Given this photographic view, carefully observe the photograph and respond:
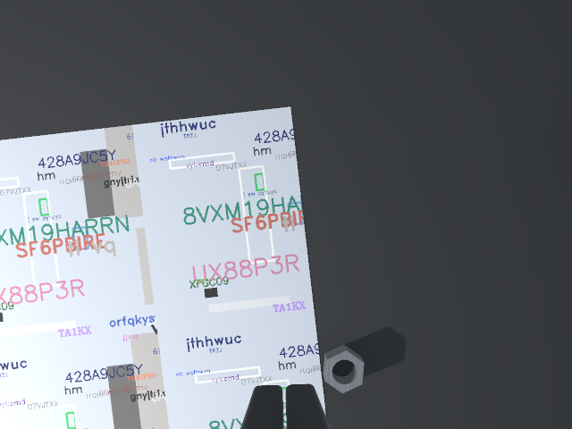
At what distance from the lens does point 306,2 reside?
0.230 meters

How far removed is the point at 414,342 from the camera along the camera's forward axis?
0.766 feet

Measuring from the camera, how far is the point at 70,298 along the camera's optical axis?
0.232m

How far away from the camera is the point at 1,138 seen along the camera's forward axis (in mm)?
231

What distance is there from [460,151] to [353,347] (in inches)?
4.68

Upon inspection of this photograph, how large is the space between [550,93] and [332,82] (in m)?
0.115

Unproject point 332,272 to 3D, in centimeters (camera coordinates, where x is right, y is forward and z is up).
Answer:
(2.5, 23.3, -3.1)

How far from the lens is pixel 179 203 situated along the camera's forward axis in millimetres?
231

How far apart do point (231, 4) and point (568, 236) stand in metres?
0.217

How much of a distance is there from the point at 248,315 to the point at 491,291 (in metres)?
0.130

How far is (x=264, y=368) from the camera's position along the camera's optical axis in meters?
0.233

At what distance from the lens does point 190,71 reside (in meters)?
0.230

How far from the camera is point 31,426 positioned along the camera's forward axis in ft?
0.766

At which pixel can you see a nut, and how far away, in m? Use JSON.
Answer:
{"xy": [349, 379], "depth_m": 0.228}

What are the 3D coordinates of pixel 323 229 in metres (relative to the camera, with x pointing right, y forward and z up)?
(0.020, 0.232, -0.008)
